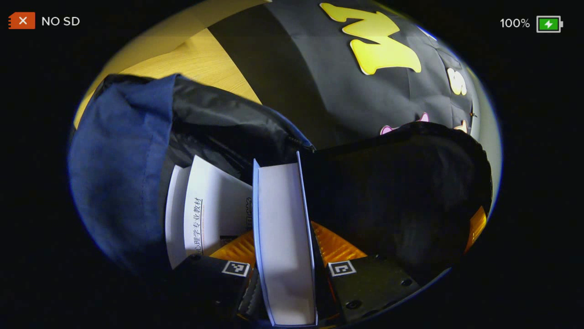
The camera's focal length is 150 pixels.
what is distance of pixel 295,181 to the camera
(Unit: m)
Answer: It's 0.121m away.
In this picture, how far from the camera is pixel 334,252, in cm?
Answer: Pixel 334,252 sits about 8.7cm away.
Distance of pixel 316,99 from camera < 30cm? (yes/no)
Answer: No.
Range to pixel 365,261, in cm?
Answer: 6.2cm or so.
